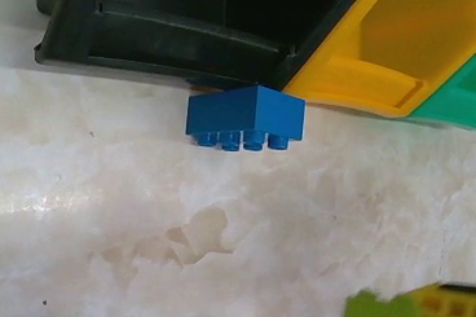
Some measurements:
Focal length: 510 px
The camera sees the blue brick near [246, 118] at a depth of 8.7 inches.
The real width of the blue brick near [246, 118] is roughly 1.0 inches.
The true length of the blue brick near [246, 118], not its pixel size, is 2.2 inches.
